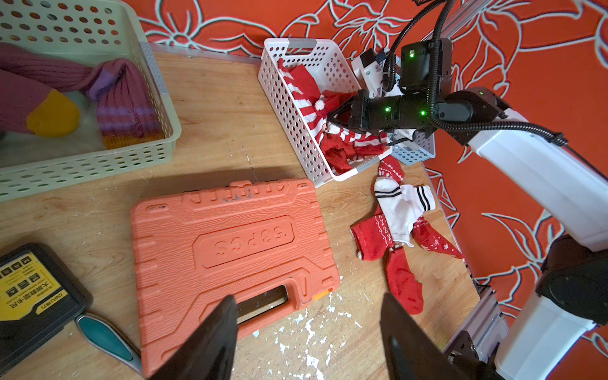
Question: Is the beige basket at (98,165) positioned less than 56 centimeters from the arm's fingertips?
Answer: yes

